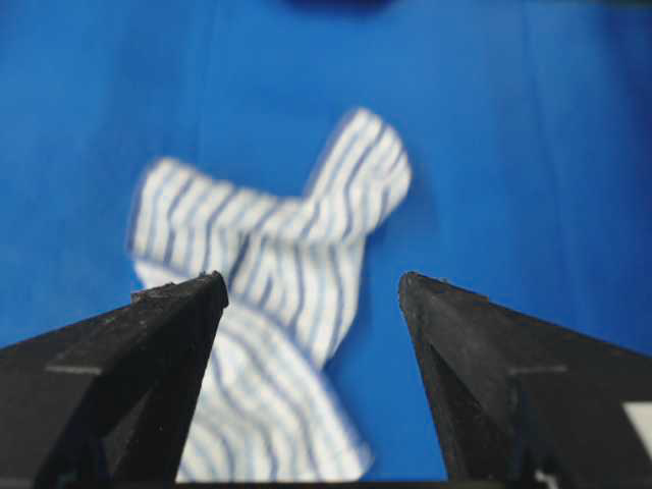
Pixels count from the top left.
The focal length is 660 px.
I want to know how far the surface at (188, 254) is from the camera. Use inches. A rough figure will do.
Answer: 17 in
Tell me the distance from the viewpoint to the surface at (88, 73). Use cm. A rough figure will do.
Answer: 47 cm
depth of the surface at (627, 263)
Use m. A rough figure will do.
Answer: 0.43 m
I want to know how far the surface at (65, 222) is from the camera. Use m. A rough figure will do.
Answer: 0.42 m
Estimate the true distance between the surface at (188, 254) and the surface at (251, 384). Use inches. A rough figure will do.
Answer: 4 in
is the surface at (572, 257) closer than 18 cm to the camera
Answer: no
